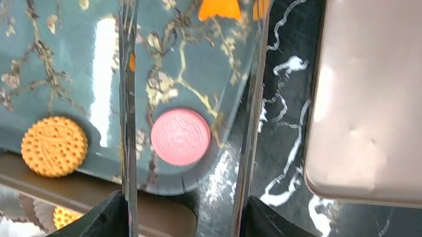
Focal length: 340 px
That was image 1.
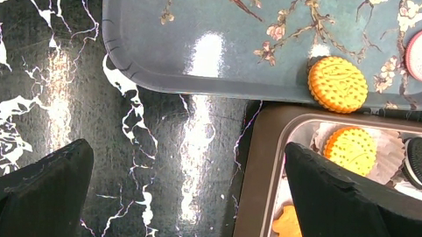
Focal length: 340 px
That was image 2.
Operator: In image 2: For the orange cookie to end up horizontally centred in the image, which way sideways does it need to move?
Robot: left
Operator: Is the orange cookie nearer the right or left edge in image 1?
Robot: left
